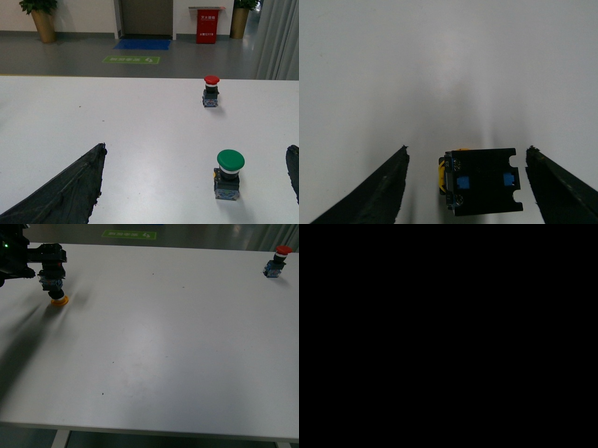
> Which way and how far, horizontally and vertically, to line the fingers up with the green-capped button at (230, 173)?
Right by 6.8 cm, then down by 15.9 cm.
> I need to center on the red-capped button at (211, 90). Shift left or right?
Right.
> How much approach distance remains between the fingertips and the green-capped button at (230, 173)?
12.9 cm.
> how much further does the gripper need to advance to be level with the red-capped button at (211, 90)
39.8 cm.
